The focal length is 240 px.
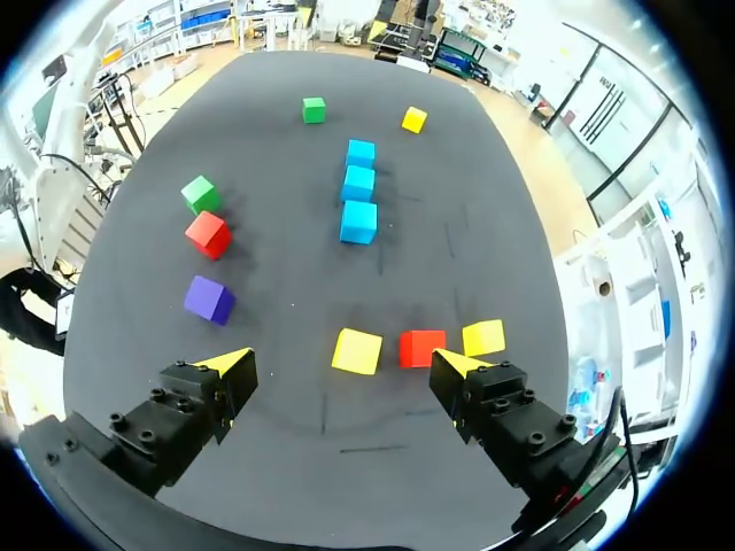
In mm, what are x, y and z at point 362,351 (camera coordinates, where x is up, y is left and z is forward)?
(-63, -8, 173)

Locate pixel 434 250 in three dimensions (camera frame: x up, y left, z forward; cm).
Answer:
(1.8, -9.1, 25.5)

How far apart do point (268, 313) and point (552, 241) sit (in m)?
2.144

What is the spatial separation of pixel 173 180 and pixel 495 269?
42.4 centimetres

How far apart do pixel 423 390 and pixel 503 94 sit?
4.967 metres

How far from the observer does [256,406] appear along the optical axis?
16.7cm

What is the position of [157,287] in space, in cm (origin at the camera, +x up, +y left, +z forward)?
(-2.1, 19.5, 18.8)

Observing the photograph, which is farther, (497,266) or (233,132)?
(233,132)

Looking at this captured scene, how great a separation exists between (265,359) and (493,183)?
1.312ft

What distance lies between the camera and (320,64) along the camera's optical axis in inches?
16.65

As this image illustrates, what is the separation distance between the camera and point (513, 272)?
0.871ft

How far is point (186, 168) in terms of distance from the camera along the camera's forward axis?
0.249 m

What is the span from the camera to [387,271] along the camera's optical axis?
0.236 meters

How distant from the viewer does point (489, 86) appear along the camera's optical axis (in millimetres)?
2848

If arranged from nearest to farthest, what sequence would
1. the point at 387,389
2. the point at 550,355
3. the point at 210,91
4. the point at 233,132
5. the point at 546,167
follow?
the point at 387,389
the point at 550,355
the point at 233,132
the point at 210,91
the point at 546,167

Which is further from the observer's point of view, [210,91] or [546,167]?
[546,167]

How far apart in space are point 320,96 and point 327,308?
0.365m

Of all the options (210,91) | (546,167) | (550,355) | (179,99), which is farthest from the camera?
(546,167)

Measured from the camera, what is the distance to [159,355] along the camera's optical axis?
0.536 feet

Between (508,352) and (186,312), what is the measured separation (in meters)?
0.337

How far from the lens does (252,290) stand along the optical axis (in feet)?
0.676

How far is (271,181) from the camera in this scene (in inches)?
10.11

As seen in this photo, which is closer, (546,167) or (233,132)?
(233,132)
